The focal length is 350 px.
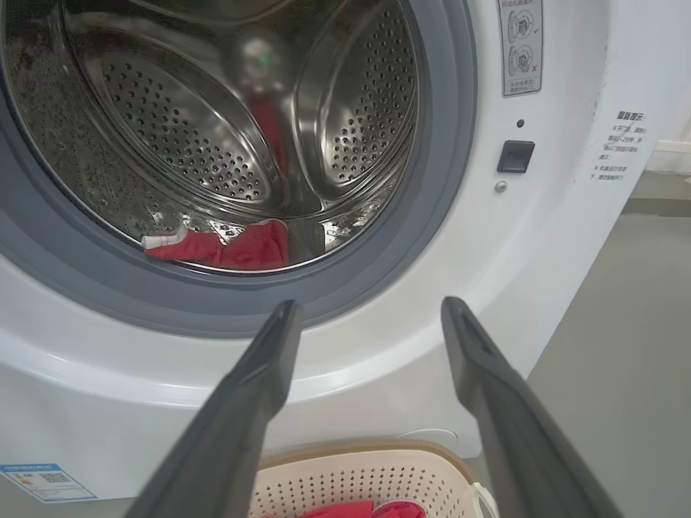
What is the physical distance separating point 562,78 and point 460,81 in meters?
0.067

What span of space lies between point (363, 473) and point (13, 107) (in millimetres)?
490

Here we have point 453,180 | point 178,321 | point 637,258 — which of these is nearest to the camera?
point 453,180

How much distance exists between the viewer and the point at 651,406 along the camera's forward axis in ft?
1.959

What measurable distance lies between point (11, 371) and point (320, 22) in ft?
1.688

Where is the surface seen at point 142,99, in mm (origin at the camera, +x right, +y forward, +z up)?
(-304, 548, 239)

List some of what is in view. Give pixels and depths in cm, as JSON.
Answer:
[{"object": "steel drum", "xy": [197, 143], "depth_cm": 58.8}]

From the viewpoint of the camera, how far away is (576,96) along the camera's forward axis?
21.3 cm

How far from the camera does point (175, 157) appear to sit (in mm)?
600

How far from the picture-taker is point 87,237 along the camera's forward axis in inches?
11.99

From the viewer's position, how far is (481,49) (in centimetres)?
20.4

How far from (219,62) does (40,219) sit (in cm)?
36.1

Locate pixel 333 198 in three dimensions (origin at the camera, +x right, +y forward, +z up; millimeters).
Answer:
(-20, 629, 106)

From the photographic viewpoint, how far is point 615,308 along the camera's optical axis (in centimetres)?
82.4

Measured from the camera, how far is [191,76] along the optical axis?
20.88 inches

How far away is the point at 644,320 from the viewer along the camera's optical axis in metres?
0.786

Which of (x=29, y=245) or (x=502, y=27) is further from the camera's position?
(x=29, y=245)

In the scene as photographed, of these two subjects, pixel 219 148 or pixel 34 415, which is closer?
pixel 34 415
